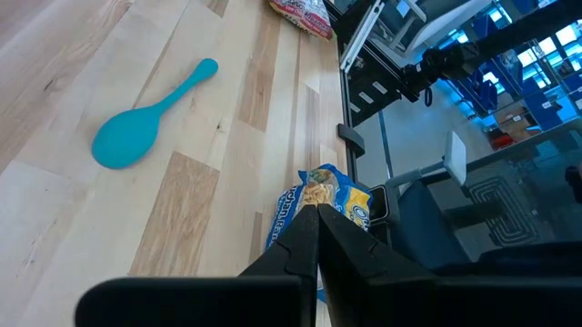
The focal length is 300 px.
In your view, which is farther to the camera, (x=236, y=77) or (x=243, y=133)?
(x=236, y=77)

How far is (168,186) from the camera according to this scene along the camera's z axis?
0.240 meters

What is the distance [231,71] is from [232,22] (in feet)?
0.315

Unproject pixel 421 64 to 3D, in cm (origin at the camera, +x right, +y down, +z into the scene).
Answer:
(31.3, -24.9, 71.4)

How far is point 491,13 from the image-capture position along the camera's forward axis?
351.4 cm

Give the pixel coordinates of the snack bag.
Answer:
(316, 199)

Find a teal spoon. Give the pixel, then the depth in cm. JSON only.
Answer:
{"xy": [145, 118], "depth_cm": 23.7}

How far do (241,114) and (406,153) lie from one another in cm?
275.7

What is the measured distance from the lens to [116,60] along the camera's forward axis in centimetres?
26.0

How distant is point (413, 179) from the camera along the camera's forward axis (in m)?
1.180

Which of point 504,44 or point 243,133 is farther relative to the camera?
point 504,44

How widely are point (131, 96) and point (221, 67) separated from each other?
12.1 centimetres

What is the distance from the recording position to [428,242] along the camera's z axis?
3.513ft

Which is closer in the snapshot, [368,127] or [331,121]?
[331,121]

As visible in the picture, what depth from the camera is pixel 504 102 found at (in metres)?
4.335

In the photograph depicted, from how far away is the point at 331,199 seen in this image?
11.21 inches

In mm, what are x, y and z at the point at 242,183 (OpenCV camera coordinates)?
(-50, 17, 292)

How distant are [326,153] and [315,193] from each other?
0.141 m

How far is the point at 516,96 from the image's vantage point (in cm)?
421.5
